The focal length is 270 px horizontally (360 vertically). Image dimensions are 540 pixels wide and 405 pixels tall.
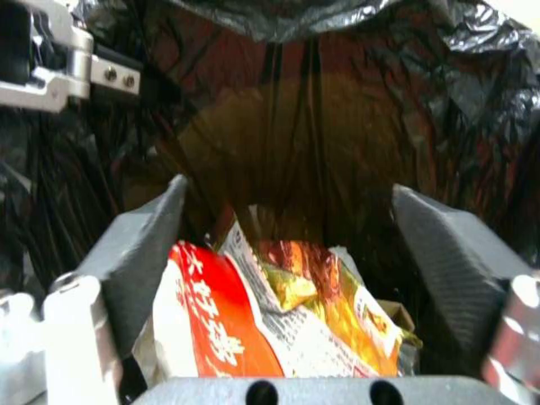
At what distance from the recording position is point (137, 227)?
0.307 feet

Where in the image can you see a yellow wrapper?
[315,292]

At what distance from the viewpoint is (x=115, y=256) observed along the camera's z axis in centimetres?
8.1

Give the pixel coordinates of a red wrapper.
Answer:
[216, 321]
